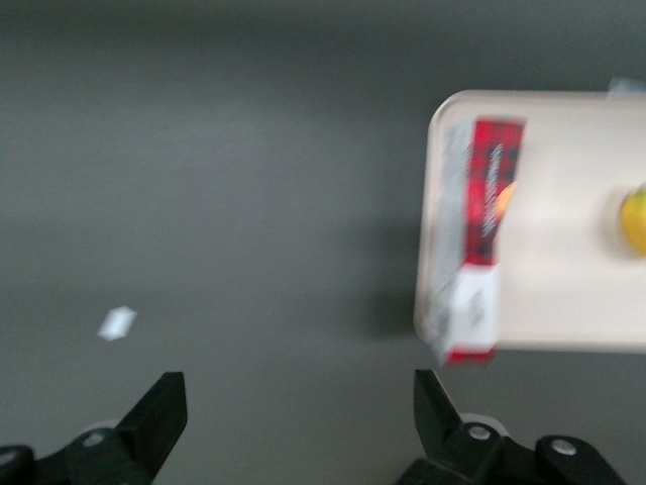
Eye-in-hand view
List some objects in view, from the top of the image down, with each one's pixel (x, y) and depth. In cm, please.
white tray: [570, 279], 43.2 cm
small white paper piece: [116, 324], 45.1 cm

